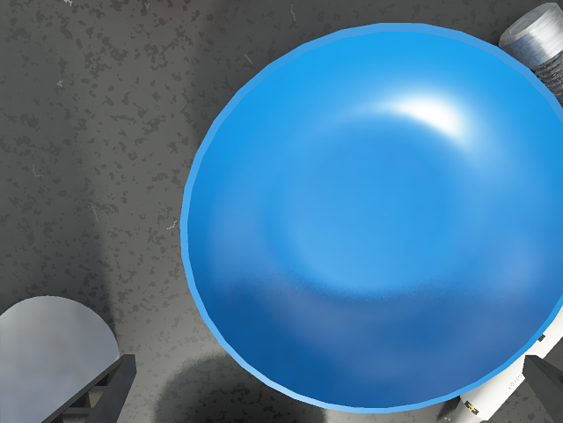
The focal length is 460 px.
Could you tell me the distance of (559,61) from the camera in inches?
7.44

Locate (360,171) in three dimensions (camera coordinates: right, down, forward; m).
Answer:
(0.037, -0.019, 0.216)

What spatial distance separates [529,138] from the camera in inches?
7.61

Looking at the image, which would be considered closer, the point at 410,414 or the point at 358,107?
the point at 358,107

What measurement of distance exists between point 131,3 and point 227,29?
0.043 meters

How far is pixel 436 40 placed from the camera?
17.2cm

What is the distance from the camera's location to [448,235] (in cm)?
22.5

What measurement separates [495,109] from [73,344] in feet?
0.705

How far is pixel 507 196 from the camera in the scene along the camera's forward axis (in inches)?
8.29

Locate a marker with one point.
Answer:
(505,382)

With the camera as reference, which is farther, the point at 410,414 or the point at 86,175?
the point at 410,414

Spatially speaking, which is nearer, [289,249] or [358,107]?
[358,107]

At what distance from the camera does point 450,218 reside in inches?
8.77

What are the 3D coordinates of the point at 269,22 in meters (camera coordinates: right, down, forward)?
(-0.005, -0.083, 0.201)

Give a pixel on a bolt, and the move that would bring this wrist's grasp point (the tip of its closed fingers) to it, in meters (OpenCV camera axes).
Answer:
(539,45), offset (0.092, -0.100, 0.082)

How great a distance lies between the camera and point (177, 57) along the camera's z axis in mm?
205

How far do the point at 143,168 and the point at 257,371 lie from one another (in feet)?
0.356

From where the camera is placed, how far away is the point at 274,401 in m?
0.256

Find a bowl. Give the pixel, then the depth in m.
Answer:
(379, 218), 0.222 m

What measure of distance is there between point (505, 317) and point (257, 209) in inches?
5.01
